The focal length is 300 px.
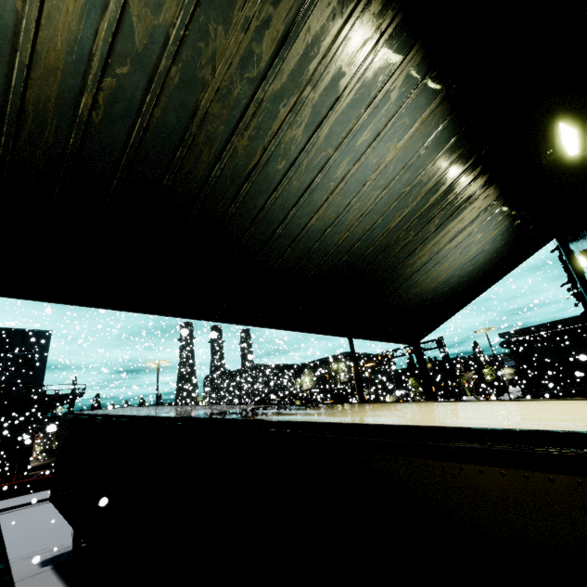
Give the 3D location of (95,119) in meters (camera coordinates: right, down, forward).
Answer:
(-2.01, -1.76, 3.01)

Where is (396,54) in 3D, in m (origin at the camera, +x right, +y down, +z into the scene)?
(1.28, -2.98, 3.73)

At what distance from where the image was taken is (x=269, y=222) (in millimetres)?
4857

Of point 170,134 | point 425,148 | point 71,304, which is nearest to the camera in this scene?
point 170,134

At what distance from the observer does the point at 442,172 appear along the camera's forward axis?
5.64 metres

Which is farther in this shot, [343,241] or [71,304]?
[343,241]

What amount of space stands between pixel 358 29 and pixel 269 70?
1.12m

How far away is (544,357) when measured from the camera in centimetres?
4587

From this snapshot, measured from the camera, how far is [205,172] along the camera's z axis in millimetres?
3854

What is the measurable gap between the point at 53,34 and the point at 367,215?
15.6ft

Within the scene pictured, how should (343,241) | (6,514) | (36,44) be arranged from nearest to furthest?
(36,44) → (343,241) → (6,514)

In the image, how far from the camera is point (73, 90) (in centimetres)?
279

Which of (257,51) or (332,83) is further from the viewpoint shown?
(332,83)

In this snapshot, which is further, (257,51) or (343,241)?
(343,241)

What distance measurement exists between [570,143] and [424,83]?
2084 millimetres

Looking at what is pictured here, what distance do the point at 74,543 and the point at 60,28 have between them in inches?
447

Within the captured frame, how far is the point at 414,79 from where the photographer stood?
4.06m

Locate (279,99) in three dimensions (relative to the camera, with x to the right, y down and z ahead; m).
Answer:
(-0.17, -2.32, 3.57)

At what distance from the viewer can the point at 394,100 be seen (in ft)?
13.7

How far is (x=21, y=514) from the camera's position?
17143 millimetres

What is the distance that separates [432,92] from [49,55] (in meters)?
4.55

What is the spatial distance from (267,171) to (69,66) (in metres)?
2.26

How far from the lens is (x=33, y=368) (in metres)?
30.8
